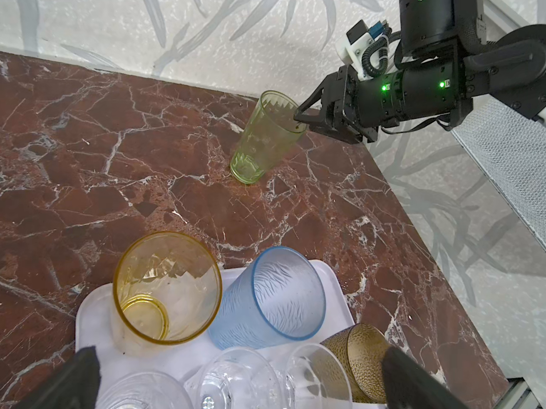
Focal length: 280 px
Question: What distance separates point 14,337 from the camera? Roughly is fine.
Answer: 0.24 m

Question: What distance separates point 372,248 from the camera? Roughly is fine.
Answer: 0.61 m

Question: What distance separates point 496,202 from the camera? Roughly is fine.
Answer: 0.67 m

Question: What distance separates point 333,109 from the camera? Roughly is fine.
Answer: 0.37 m

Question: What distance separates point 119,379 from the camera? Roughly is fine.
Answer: 0.26 m

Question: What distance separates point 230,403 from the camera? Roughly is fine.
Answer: 0.32 m

